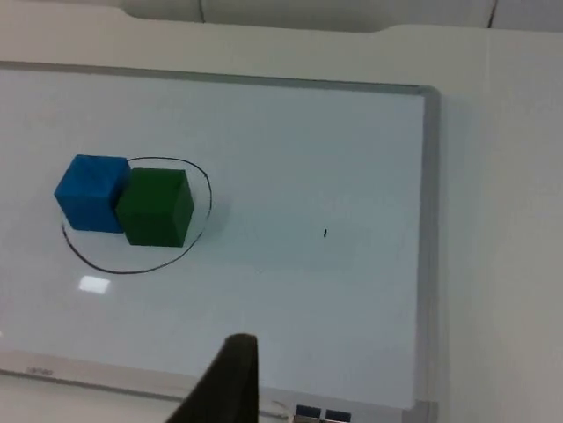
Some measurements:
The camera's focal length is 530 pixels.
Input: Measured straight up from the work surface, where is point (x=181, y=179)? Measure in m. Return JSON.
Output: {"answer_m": 0.054}
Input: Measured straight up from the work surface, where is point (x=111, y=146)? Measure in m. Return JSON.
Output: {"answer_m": 0.000}
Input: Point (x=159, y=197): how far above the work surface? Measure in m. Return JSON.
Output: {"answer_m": 0.054}
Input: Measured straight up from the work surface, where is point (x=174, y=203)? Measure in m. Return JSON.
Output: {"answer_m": 0.053}
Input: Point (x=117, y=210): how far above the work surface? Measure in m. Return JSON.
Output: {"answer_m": 0.053}
